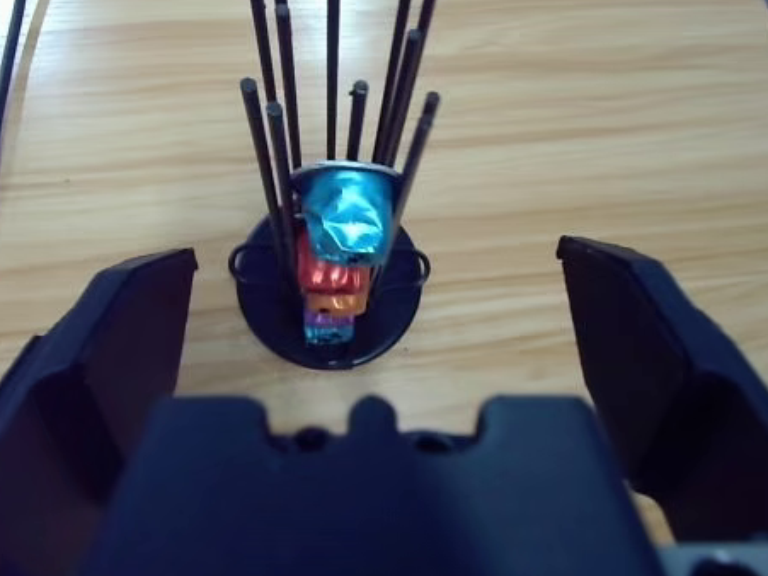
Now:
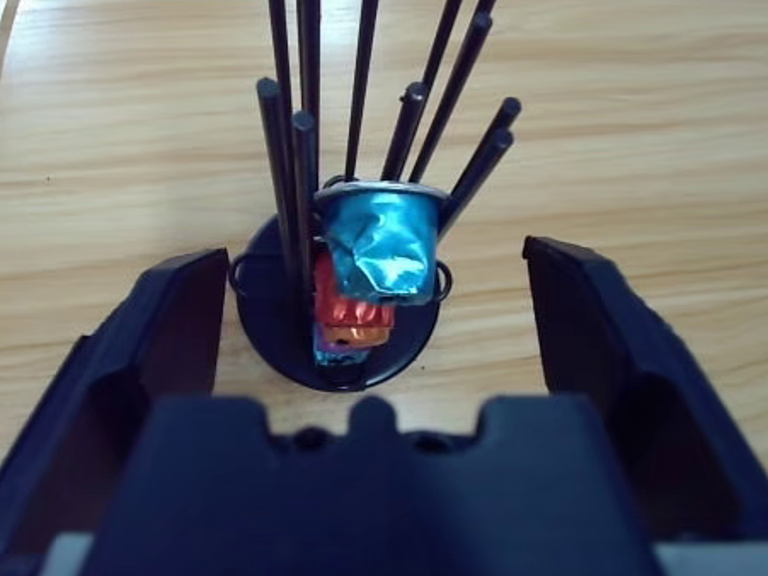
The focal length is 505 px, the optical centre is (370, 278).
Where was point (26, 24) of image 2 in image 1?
[48, 43]
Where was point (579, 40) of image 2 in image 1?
[552, 52]
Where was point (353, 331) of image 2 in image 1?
[333, 300]
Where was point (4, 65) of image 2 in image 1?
[28, 79]
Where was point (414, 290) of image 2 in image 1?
[371, 249]
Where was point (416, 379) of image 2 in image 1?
[400, 359]
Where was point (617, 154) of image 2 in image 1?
[586, 156]
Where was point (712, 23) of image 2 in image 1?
[677, 35]
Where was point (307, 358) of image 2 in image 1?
[299, 338]
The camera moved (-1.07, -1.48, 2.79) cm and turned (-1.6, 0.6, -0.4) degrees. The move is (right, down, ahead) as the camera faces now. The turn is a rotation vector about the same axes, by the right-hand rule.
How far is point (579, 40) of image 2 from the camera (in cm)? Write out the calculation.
In image 1: (552, 52)
Lens distortion: small
Corrected for the turn = (552, 52) rotated by (1.6, -0.6, 0.4) degrees = (550, 37)
Disparity in x = 550 − 579 = -29 px
Pixels from centre = 550 − 370 = 180 px
Depth = (focal length × move right − pixels from centre × move ahead) / disparity = (505 × (-1.07) − 180 × 2.79) / (-29) = (-540.35 − 502.2) / (-29) = -1042.55 / (-29) = 35.9 cm
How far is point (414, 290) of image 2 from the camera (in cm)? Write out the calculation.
In image 1: (371, 249)
Lens distortion: small
Corrected for the turn = (371, 249) rotated by (1.6, -0.6, 0.4) degrees = (366, 235)
Disparity in y = 235 − 290 = -55 px
Pixels from centre = 235 − 278 = -43 px
Depth = (focal length × move down − pixels from centre × move ahead) / disparity = (505 × (-1.48) − (-43) × 2.79) / (-55) = (-747.4 − (-119.97)) / (-55) = -627.43 / (-55) = 11.4 cm
